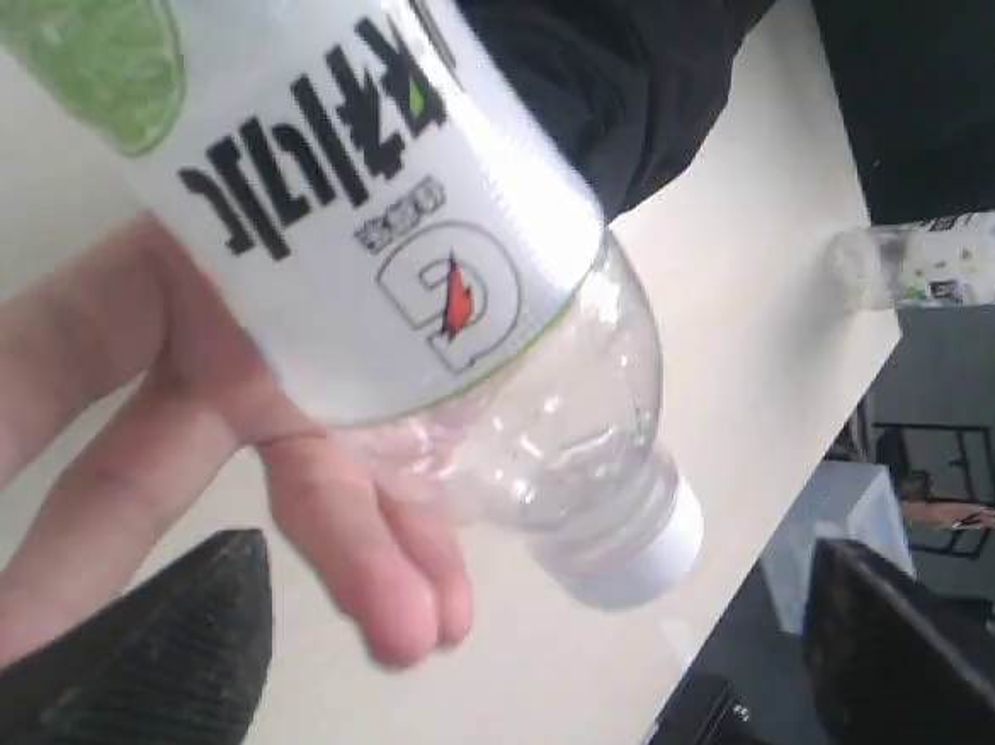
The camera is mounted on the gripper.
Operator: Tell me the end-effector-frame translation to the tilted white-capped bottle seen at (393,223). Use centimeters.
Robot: 2.1 cm to the left, 5.1 cm up, 0.9 cm forward.
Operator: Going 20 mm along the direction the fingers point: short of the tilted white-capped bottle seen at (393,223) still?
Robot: No.
